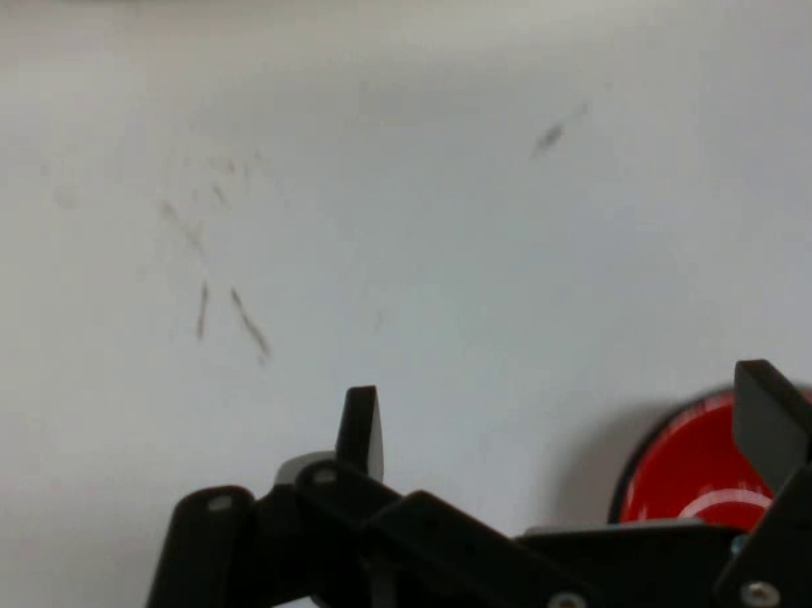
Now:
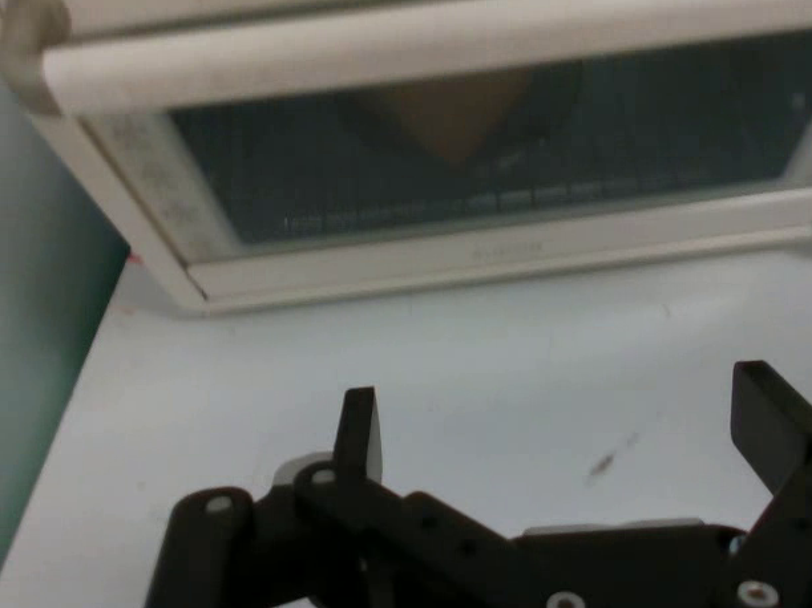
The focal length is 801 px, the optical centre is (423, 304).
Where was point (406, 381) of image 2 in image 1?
[338, 67]
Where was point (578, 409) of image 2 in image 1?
[524, 88]
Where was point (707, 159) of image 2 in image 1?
out of view
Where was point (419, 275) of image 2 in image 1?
out of view
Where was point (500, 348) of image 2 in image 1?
[440, 32]
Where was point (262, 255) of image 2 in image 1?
out of view
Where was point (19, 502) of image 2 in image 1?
out of view
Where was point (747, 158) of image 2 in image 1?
out of view
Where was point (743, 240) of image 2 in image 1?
out of view
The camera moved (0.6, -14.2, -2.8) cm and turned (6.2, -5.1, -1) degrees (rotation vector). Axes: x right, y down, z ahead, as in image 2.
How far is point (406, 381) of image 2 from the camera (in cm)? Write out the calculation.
Match in image 1: (338, 67)
Lens distortion: small
Without the rotation = (338, 67) rotated by (-6.2, 5.1, 1) degrees = (414, 159)
Shift in y = 159 - 381 = -222 px
Pixels from centre = 159 - 304 = -145 px
Depth = (focal length × move down - pixels from centre × move ahead) / shift = (801 × (-14.2) - (-145) × (-2.8)) / (-222) = (-11374.2 - 406) / (-222) = -11780.2 / (-222) = 53.1 cm
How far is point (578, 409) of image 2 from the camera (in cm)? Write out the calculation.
Match in image 1: (524, 88)
Lens distortion: small
Without the rotation = (524, 88) rotated by (-6.2, 5.1, 1) degrees = (597, 179)
Shift in y = 179 - 409 = -230 px
Pixels from centre = 179 - 304 = -125 px
Depth = (focal length × move down - pixels from centre × move ahead) / shift = (801 × (-14.2) - (-125) × (-2.8)) / (-230) = (-11374.2 - 350) / (-230) = -11724.2 / (-230) = 51.0 cm
